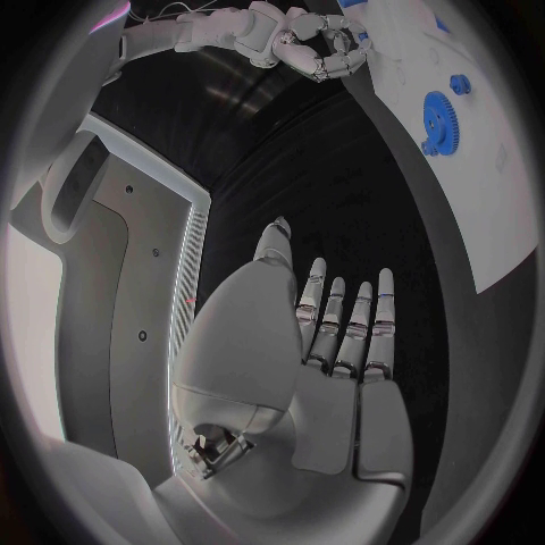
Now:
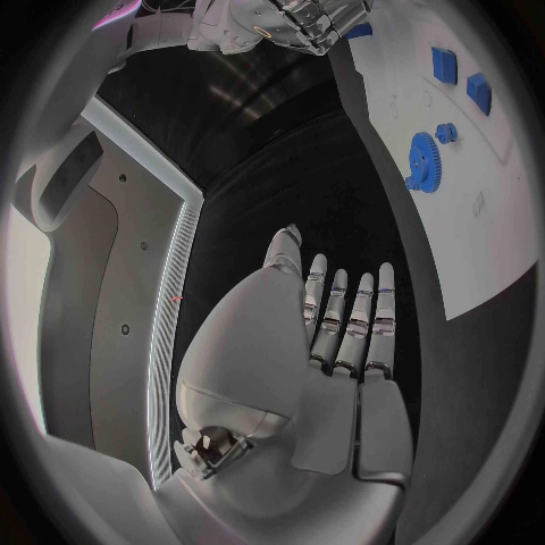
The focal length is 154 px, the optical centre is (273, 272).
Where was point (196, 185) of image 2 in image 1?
[203, 187]
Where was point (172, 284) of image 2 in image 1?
[185, 287]
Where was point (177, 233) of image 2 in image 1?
[187, 236]
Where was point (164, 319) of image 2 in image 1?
[180, 322]
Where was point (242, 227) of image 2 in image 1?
[252, 223]
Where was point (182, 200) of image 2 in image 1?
[189, 203]
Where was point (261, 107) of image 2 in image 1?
[259, 100]
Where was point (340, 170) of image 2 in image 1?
[347, 153]
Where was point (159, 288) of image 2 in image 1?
[173, 293]
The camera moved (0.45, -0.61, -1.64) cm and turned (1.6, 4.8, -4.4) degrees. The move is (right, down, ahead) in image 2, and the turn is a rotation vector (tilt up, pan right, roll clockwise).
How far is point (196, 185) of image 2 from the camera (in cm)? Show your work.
Match in image 1: (203, 187)
Lens distortion: too large to triangulate
Depth ~ 160.9 cm
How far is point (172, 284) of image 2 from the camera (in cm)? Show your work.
Match in image 1: (185, 287)
Lens distortion: too large to triangulate
Depth ~ 126.2 cm
